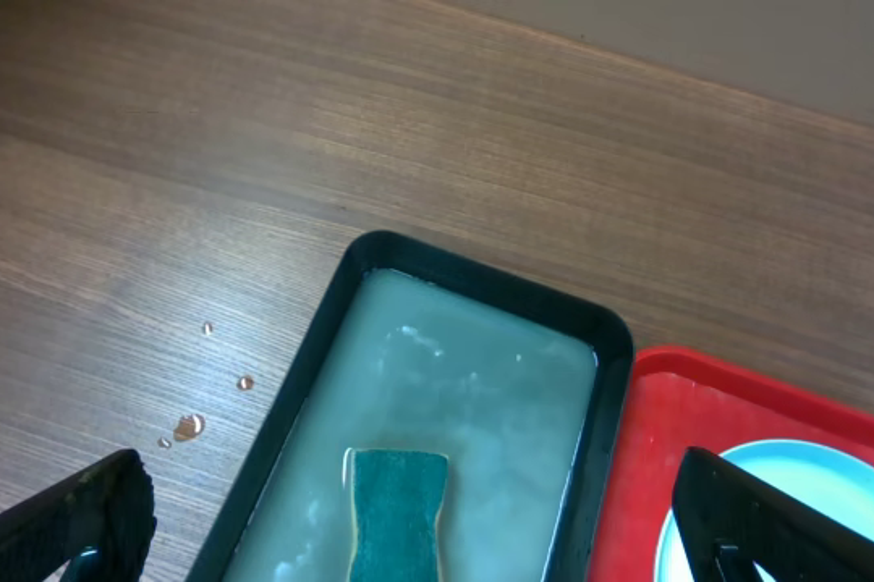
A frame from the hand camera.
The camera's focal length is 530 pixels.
- which object is farther from the fingertips, the white plate at column 821, row 476 or the sponge? just the name please.
- The white plate
- the spot where the wet black tray at column 562, row 312 is: what camera-relative move (left/right, up/down, forward/back) gets the white plate at column 821, row 476 there? Answer in inches. A rough figure will do.
- Left: 6 in; up: 4 in; forward: 1 in
